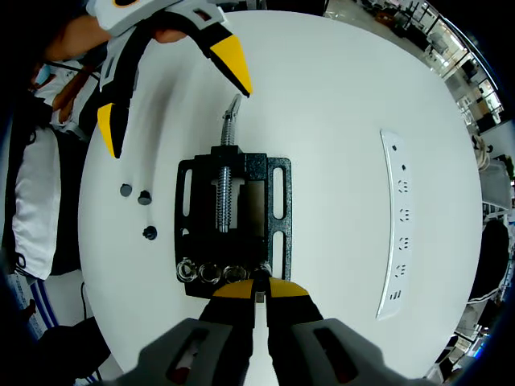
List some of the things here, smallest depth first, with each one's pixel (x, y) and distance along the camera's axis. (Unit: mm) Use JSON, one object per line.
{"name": "white power strip", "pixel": [398, 261], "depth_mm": 176}
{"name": "small black cap", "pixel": [150, 232], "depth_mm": 182}
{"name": "small black cap", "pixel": [144, 198], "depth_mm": 183}
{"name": "small black cap", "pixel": [125, 190], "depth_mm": 189}

